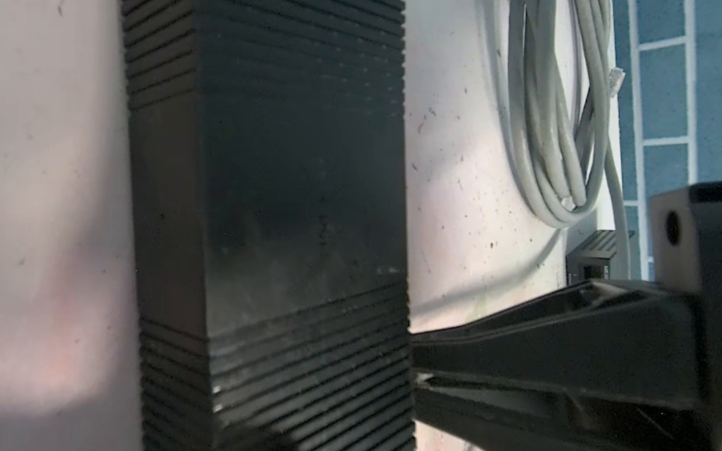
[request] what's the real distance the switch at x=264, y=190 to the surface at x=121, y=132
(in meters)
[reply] 0.032
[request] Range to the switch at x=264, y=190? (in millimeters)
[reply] 92
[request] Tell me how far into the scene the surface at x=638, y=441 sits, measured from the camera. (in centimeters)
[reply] 12.8
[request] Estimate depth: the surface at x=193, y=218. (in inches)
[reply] 3.2
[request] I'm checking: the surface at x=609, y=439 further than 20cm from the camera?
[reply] No.
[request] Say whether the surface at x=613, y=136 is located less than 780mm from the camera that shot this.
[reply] Yes.
